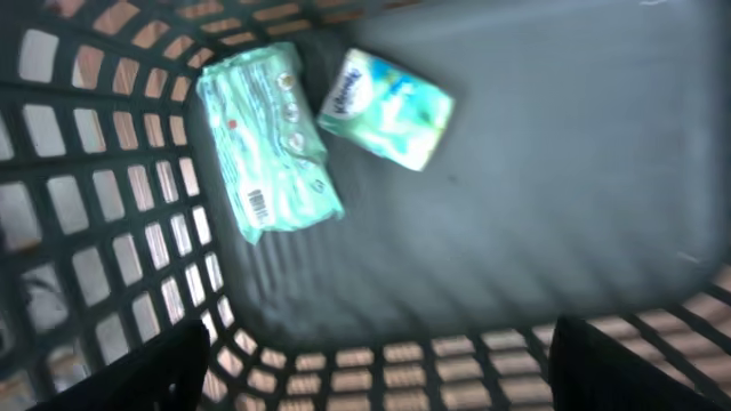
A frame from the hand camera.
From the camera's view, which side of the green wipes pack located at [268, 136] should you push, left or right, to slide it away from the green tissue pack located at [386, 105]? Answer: Right
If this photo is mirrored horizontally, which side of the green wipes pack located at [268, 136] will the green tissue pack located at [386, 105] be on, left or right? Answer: Left
